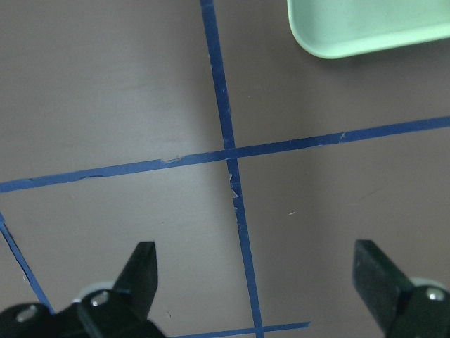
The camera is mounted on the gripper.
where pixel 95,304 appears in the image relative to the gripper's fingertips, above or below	below
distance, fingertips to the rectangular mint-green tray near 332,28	183 mm
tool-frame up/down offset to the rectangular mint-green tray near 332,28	123 mm up
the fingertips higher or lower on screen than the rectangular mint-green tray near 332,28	lower
